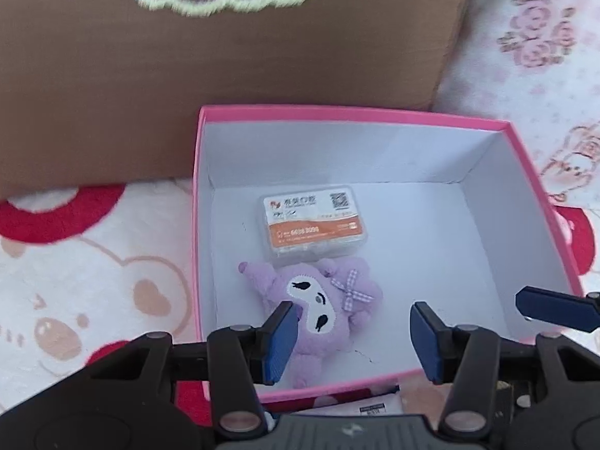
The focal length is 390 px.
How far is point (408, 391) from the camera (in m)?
0.311
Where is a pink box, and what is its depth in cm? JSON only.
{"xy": [459, 217], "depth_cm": 41.3}
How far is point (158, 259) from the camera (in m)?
0.307
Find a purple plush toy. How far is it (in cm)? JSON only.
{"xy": [339, 301], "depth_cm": 29.6}
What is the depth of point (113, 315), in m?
0.272
